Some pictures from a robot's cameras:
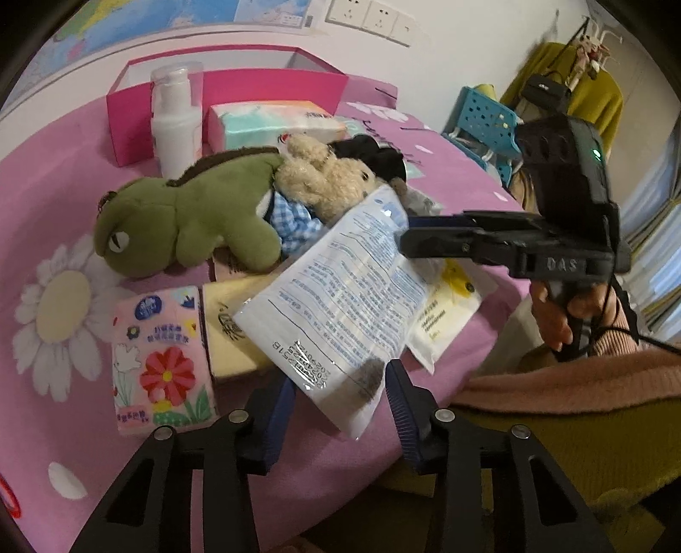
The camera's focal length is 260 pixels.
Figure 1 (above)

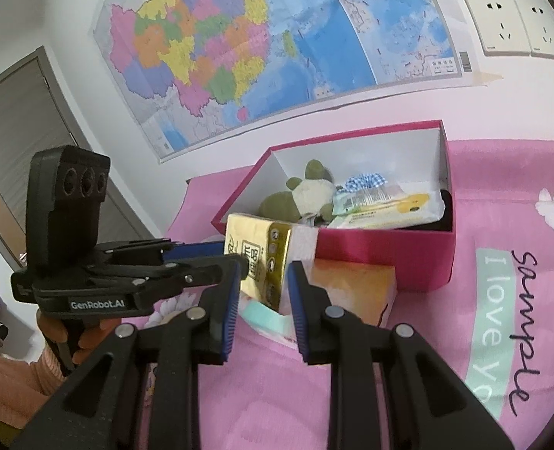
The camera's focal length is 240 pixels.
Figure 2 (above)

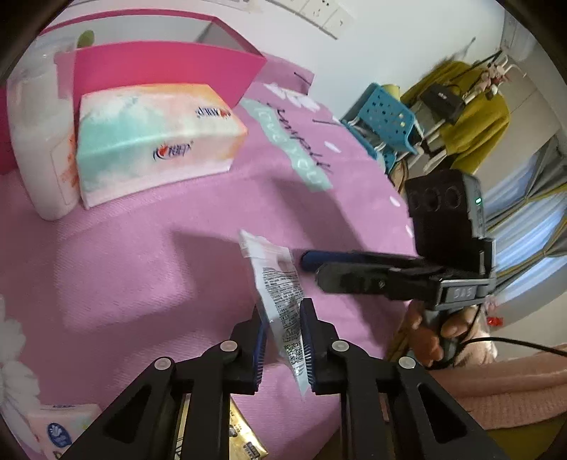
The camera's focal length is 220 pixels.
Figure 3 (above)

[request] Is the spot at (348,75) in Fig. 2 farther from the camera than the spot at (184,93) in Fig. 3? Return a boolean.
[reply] true
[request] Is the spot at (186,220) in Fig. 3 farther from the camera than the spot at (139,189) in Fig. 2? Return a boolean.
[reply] false
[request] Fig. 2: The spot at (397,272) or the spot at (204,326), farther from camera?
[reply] the spot at (397,272)
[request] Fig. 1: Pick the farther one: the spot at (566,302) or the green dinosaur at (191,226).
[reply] the spot at (566,302)
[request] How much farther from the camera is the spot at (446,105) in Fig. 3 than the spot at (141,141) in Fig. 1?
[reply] 44.5 centimeters
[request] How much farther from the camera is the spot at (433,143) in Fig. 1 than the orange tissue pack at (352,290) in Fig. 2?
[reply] 16.3 centimeters
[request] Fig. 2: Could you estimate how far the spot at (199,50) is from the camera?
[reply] about 36.7 centimeters
